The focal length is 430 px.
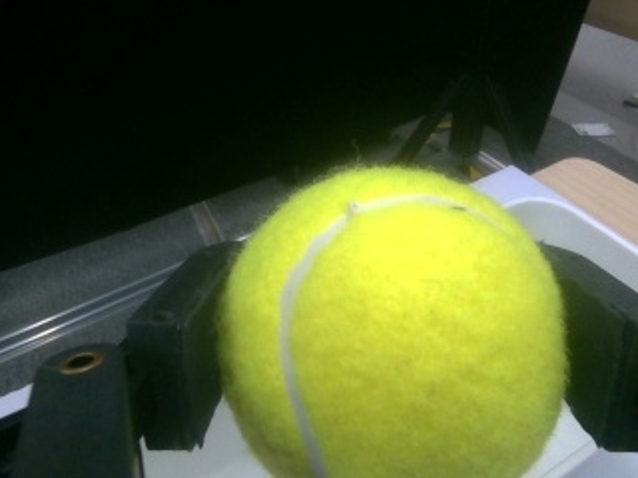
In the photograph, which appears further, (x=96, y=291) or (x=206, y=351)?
(x=96, y=291)

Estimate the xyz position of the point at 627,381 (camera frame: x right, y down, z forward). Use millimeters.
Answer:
(50, 23, 66)

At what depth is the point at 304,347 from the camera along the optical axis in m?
0.065

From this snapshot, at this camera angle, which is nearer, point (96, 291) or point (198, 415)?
point (198, 415)

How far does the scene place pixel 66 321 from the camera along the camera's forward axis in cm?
112.3

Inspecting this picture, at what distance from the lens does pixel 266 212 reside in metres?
1.346

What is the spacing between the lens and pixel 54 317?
1135 mm

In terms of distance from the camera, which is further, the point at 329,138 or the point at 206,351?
the point at 329,138

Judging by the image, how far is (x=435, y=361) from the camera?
0.061m

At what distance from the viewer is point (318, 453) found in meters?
0.065

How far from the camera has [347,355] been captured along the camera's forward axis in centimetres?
6.2

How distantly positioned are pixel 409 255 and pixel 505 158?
159.9 cm

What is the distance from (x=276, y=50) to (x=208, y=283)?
3.394 feet

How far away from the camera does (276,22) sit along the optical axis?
968mm

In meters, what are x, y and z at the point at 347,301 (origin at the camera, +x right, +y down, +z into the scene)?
(0.004, 0.009, 0.063)

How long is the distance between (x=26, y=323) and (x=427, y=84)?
4.181 ft

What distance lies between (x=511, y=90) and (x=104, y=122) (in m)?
1.094

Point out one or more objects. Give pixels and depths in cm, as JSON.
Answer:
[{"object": "yellow ball", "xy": [389, 323], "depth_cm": 6.1}]
